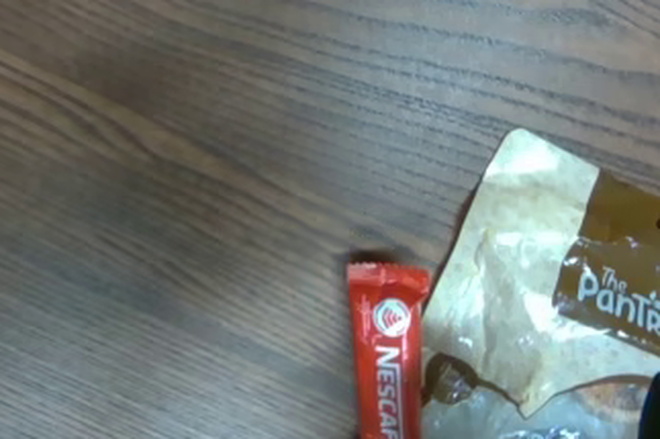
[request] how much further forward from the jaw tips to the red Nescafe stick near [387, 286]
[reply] I'd say 15.9 centimeters.
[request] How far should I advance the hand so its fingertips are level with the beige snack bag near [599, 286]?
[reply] About 15.6 centimeters, forward only.
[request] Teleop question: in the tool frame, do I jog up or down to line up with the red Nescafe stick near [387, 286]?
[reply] You'd move down.
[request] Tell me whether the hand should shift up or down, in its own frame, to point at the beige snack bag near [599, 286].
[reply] It's down.
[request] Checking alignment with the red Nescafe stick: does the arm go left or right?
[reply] Right for the red Nescafe stick.
